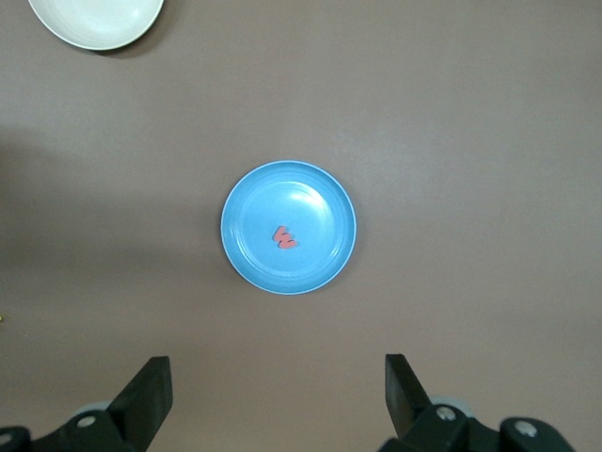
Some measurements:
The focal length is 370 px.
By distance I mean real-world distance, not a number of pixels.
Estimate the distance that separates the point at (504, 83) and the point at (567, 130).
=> 4.7 in
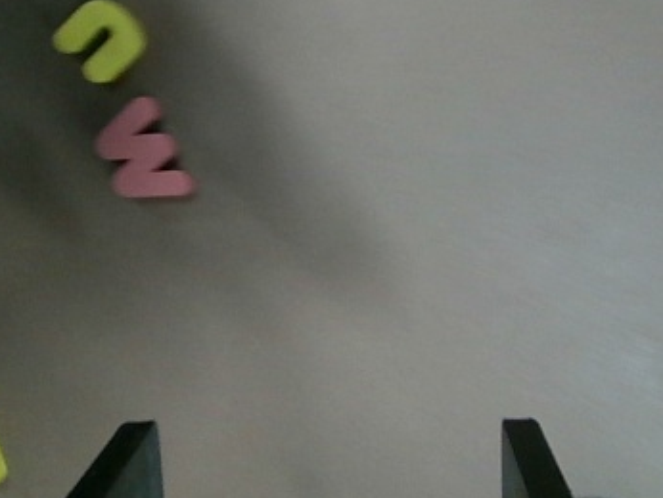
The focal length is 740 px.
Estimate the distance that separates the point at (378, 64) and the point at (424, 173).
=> 1.7 in
